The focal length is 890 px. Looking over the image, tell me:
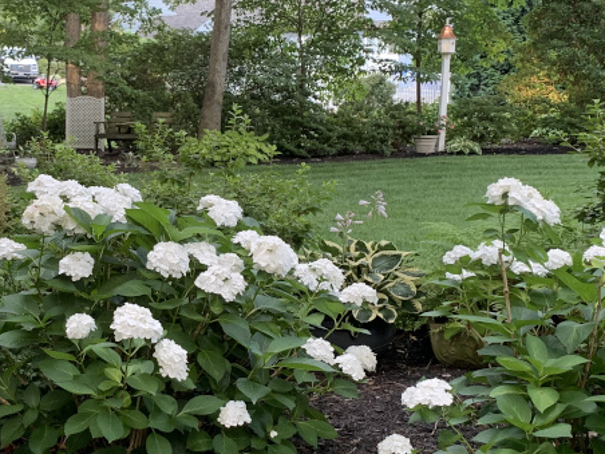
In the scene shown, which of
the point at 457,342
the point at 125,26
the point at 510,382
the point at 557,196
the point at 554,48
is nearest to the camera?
the point at 510,382

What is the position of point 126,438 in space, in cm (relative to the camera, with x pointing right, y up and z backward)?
(-50, -60, -245)

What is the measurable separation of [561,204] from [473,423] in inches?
236

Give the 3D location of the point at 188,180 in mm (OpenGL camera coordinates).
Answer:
(-641, 260, -4917)

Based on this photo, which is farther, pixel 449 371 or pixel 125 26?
pixel 125 26

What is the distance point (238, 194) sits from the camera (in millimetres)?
4660

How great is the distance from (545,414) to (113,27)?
14.2 m

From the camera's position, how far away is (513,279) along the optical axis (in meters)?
3.11

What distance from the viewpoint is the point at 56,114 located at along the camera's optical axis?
14.6 meters

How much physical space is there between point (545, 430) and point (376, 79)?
45.2ft

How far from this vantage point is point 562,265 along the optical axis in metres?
2.85

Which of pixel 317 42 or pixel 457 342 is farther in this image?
pixel 317 42

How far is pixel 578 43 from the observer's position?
14.2m

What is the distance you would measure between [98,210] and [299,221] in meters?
1.91

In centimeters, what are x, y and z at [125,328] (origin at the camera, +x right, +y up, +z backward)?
(-42, -24, -207)

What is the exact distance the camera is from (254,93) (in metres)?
14.4

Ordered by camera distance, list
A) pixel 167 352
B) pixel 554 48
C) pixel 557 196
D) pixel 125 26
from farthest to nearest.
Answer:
pixel 125 26, pixel 554 48, pixel 557 196, pixel 167 352

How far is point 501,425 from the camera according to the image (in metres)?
2.61

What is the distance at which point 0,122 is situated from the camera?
1357 centimetres

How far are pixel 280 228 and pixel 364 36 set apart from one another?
11331mm

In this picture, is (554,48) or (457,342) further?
(554,48)

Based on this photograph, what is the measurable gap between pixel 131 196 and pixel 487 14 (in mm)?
14246

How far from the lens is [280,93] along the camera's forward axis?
14379 mm
